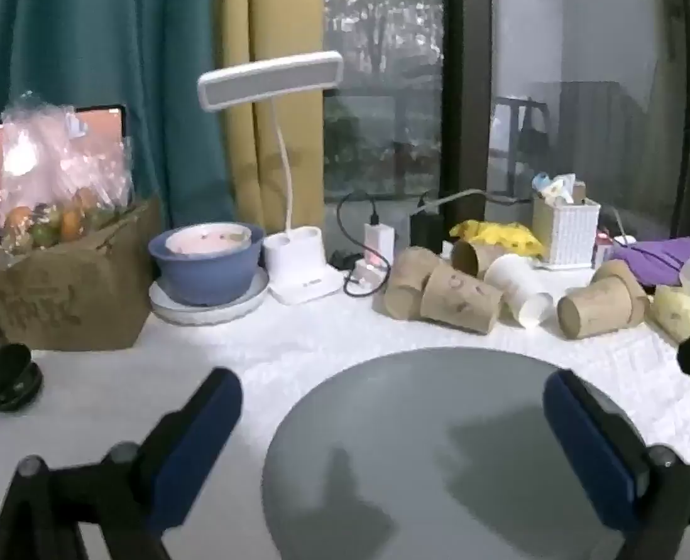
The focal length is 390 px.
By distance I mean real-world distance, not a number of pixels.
Distance from the spot at pixel (259, 35) to the spot at pixel (341, 188)? -> Best guess: 340 mm.
If you measured from the camera, would the spot at pixel (509, 442) or the spot at pixel (155, 211) be closer? -> That would be the spot at pixel (509, 442).
Give an estimate of the distance between the spot at pixel (509, 442) and the spot at pixel (548, 206). -> Roughly 438 mm.
